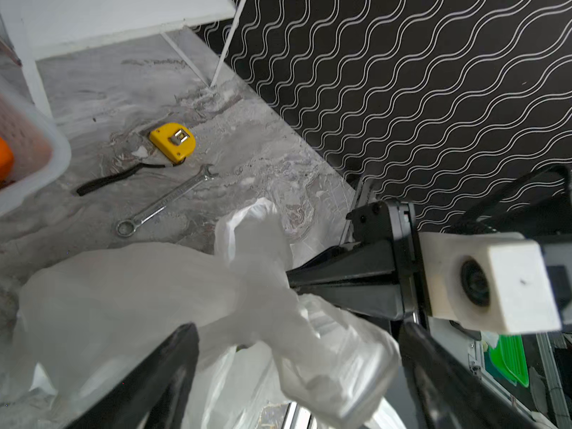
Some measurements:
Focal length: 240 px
From where the picture was taken, the wrench at pixel x=164, y=202 is about thirty-eight centimetres away.
The camera's distance to the yellow tape measure at pixel x=173, y=141 comes out to forty centimetres.
The distance between the lens and point x=37, y=203 is thirty-one centimetres.
Of point x=444, y=111 and point x=387, y=151, nearest the camera position is point x=444, y=111.
